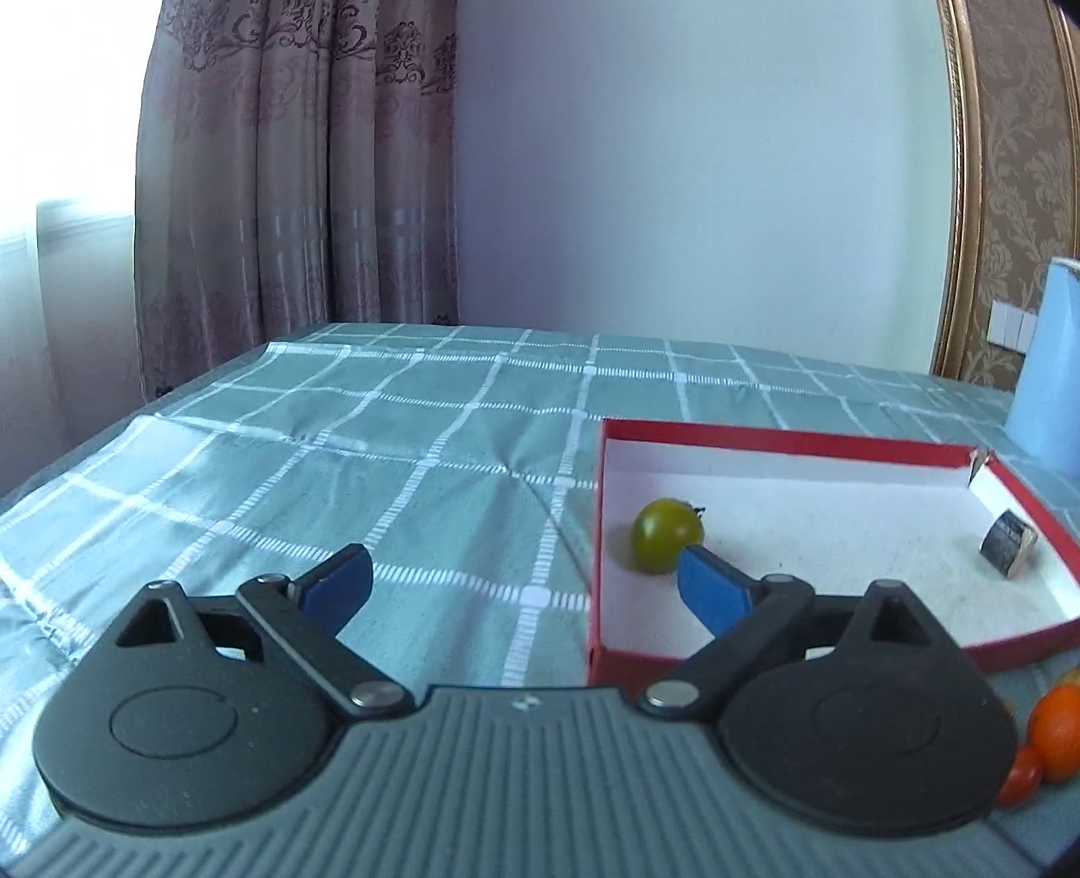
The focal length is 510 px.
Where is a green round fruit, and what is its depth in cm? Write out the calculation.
Pixel: (665, 535)
Endpoints: (634, 564), (691, 506)
Size in pixels = √((691 - 634)² + (564 - 506)²) = 81 px
Actual size ≈ 3.8 cm
Distance = focal length · actual size / size in pixels = 510 · 3.8 / 81 = 23.9 cm
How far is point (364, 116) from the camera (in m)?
0.86
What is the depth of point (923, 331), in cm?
86.5
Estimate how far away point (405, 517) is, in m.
0.27
